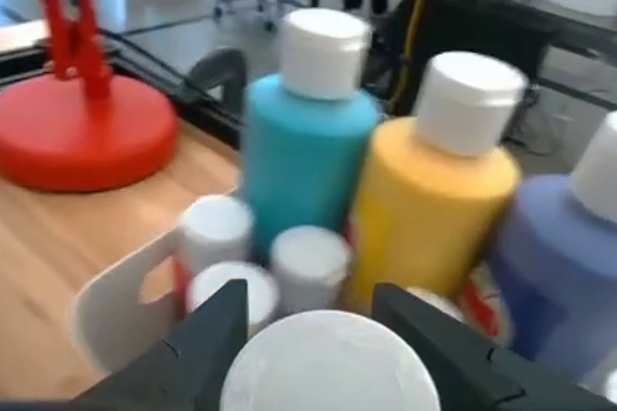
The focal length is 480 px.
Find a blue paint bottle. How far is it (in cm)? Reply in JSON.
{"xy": [312, 116], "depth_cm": 16.1}
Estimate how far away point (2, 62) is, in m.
0.430
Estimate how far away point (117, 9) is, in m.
3.058
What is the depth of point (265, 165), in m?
0.174
